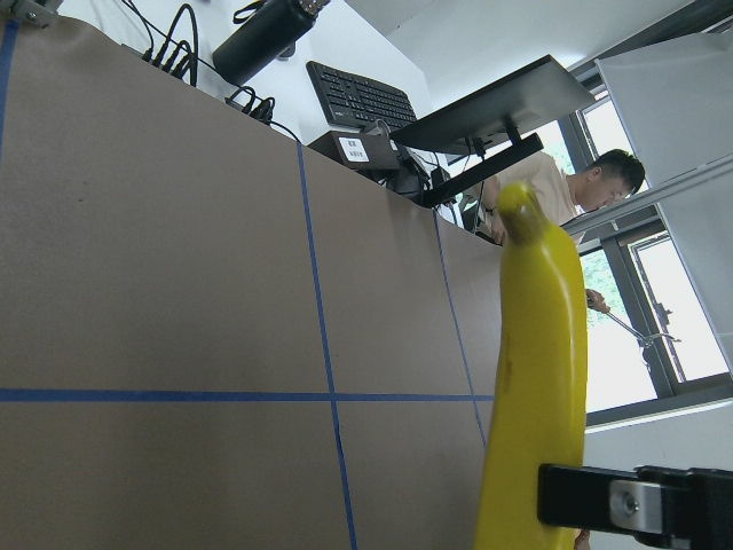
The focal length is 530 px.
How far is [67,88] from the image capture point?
0.53 m

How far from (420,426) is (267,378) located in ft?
1.03

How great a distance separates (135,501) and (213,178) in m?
0.37

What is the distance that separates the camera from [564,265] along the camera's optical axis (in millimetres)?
224

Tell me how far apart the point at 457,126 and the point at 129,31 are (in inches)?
23.99

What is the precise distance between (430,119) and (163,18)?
0.48 meters

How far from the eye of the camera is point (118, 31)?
2.471ft

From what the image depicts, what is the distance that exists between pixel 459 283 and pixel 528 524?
94.0 centimetres

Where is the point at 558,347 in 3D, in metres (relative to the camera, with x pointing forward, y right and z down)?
(0.219, 0.079, 0.029)

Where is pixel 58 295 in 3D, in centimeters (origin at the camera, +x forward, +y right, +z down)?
(45.8, -26.5, 1.6)

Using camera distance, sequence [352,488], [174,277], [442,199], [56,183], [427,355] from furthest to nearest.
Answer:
1. [442,199]
2. [427,355]
3. [352,488]
4. [174,277]
5. [56,183]

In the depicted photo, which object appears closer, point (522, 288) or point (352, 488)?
point (522, 288)

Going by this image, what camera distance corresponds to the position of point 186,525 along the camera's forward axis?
47.7cm

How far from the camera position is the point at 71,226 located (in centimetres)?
48.7

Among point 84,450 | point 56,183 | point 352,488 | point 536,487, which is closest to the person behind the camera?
point 536,487

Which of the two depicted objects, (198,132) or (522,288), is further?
(198,132)

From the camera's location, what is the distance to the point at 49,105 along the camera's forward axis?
511 mm

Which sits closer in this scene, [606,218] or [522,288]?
[522,288]

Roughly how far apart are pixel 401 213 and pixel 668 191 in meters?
0.66

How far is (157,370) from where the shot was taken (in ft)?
1.66

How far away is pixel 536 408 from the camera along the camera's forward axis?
0.22m

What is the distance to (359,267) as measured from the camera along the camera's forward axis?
33.31 inches

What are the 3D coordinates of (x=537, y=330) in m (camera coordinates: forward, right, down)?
(0.222, 0.071, 0.022)
